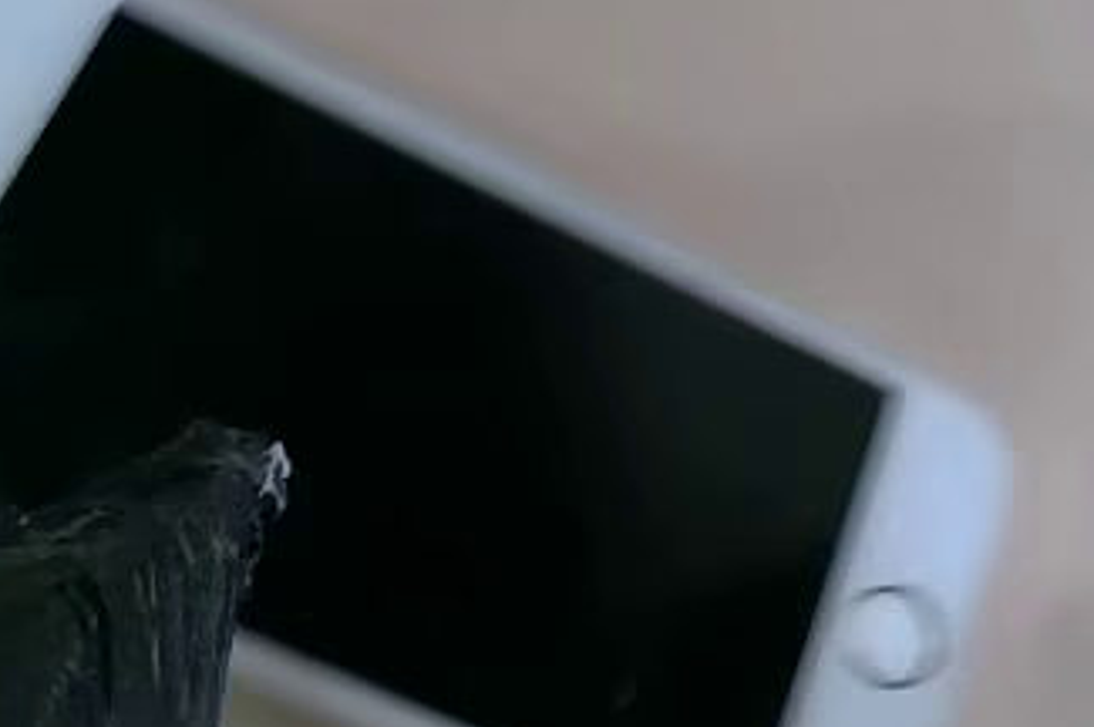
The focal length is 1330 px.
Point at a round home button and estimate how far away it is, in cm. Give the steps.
Position in the image: (893, 634)
Edges: (839, 637), (947, 637)
Apparent size = 947 - 839 = 108 px
Real size ~ 1.2 cm
Depth = focal length * real size / apparent size = 1330 * 1.2 / 108 = 14.8 cm
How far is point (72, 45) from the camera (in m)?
0.127
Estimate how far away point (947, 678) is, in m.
0.136
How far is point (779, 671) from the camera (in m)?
0.131
